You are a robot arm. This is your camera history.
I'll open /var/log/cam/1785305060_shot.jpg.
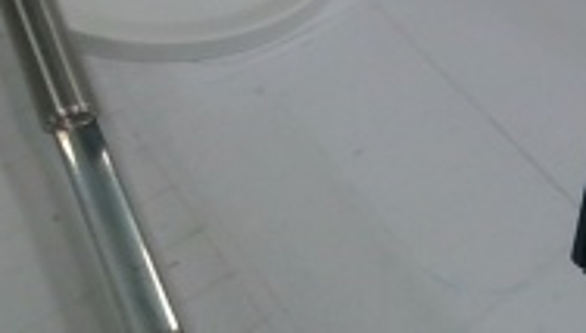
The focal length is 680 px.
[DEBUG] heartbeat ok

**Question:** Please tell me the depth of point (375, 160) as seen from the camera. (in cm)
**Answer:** About 27.7 cm.

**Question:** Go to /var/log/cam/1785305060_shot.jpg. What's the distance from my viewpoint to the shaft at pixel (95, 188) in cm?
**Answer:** Its depth is about 23.1 cm.

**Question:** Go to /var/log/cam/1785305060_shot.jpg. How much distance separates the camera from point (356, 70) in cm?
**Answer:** Depth: 29.9 cm.

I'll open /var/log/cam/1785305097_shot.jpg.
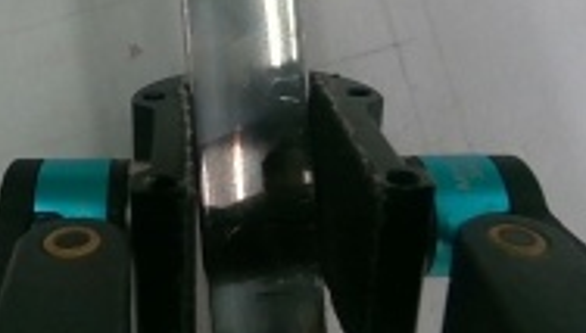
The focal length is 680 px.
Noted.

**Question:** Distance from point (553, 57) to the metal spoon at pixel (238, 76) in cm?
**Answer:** 6.2 cm or so.

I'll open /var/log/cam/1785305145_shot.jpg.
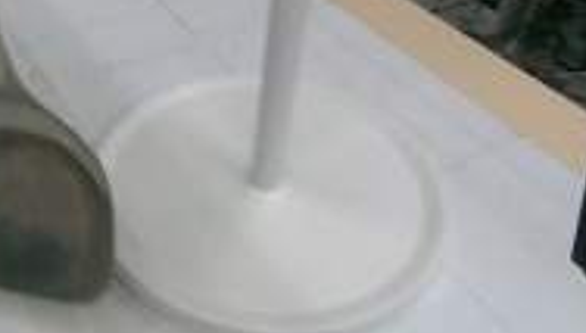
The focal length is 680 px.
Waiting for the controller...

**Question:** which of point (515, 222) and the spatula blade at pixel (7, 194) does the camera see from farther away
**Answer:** That would be point (515, 222).

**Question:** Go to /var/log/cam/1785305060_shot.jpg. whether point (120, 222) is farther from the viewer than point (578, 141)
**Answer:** No

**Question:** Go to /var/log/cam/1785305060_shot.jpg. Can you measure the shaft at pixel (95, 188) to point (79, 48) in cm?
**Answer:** About 7.1 cm.

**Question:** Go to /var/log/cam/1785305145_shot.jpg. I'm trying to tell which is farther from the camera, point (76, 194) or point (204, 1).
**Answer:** Point (204, 1), by depth.

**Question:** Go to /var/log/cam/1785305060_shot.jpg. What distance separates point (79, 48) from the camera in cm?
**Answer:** 26.9 cm, roughly.

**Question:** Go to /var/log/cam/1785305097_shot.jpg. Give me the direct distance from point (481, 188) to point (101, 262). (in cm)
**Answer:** Just about 4.1 cm.

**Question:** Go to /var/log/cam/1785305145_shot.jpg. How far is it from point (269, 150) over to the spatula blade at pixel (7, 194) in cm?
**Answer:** About 15.5 cm apart.

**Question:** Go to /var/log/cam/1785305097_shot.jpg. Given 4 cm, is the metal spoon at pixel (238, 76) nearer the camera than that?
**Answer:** No

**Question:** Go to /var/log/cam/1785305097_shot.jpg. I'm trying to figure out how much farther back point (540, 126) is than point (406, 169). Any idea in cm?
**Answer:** About 4.8 cm further away.

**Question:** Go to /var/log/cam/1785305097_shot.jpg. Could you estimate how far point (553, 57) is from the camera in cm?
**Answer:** Roughly 12.2 cm from the viewpoint.

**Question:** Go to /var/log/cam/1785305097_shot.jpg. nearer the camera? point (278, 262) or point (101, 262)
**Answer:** Point (101, 262) sits closer.

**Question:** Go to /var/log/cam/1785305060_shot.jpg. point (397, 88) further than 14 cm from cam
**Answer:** Yes

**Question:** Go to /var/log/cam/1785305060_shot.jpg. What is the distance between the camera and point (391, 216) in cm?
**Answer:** About 26.7 cm from the camera.

